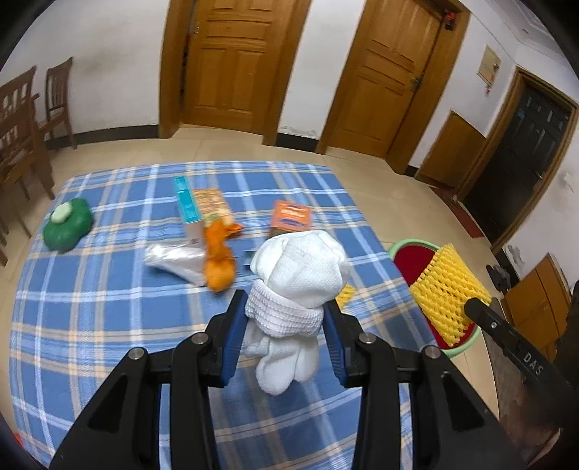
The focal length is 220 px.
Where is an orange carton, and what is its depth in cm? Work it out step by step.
Position in the image: (291, 219)
Edges: (271, 218), (310, 225)
Span in pixels = √((310 - 271)² + (225 - 218)²) = 40 px
Actual span ≈ 4.6 cm
Depth = focal length × actual span / span in pixels = 220 × 4.6 / 40 = 25.3 cm
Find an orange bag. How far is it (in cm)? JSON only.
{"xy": [219, 259], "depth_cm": 20.6}
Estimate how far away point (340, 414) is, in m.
0.16
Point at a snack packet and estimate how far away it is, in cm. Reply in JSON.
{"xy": [212, 203], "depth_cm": 27.9}
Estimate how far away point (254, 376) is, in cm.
17.2
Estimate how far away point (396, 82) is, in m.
1.51
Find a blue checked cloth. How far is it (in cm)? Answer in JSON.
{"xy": [109, 318], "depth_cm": 16.4}
